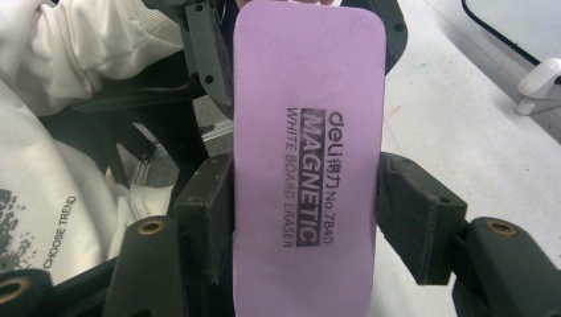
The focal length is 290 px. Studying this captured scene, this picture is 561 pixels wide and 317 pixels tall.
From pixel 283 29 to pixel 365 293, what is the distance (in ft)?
0.291

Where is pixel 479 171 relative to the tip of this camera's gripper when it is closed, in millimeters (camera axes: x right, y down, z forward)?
(112, 1, 61)

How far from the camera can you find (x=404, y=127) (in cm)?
21.3

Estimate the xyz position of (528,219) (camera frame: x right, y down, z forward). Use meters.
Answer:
(0.129, 0.032, 0.148)

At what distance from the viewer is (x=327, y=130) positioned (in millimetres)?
91

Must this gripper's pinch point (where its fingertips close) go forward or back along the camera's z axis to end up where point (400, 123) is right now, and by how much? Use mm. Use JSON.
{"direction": "forward", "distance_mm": 105}

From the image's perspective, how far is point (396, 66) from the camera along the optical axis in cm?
25.7

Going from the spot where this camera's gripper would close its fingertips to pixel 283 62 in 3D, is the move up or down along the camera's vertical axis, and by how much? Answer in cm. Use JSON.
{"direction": "up", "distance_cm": 3.6}

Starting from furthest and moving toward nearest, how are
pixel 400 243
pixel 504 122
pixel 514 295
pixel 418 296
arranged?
pixel 504 122 → pixel 418 296 → pixel 400 243 → pixel 514 295

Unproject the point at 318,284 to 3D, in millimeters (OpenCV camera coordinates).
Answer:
(13, 41, 94)

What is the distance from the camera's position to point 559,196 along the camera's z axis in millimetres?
150

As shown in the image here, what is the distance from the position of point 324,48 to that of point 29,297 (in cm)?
9.0

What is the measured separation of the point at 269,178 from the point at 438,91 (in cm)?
19.1

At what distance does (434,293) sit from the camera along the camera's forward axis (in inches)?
5.66

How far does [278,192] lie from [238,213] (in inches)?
0.56

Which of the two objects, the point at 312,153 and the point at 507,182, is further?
the point at 507,182

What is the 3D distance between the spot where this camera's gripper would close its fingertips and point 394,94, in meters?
0.163

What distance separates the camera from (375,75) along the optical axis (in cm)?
9.0

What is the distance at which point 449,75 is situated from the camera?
22.8 cm

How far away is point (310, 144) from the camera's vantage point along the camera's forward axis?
9.1 cm

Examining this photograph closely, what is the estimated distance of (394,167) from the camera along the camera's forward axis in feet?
0.284

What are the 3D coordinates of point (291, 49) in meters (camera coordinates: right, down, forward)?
(0.004, -0.033, 0.087)

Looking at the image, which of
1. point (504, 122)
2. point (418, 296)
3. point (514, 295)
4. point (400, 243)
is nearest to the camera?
point (514, 295)

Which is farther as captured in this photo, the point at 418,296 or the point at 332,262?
the point at 418,296

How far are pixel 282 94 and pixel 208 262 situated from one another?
0.171ft

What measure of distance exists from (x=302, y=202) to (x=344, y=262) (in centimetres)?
2.4

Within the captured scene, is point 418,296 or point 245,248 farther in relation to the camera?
point 418,296
